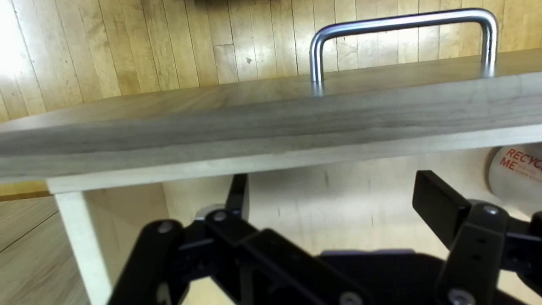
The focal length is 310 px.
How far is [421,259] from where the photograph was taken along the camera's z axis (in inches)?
3.74

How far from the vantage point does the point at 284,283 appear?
0.261 ft

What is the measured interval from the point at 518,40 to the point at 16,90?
144.0 centimetres

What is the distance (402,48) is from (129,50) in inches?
29.96

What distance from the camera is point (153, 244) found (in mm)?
100

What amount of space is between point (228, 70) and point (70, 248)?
57.4cm

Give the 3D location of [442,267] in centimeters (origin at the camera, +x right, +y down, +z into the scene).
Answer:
(4.8, 3.3, 8.8)

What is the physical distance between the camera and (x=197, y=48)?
871 millimetres

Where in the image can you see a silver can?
(520, 174)

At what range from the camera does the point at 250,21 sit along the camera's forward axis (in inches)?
33.55

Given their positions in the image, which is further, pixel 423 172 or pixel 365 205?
pixel 365 205

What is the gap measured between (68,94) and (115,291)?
1.008m

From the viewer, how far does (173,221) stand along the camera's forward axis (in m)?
0.112

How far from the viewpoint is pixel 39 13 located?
33.12 inches

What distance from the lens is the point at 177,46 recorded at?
869 millimetres

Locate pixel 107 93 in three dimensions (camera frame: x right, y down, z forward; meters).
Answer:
(-0.481, -0.172, 0.900)

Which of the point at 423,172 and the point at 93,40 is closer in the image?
the point at 423,172

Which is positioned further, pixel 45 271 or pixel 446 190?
pixel 45 271
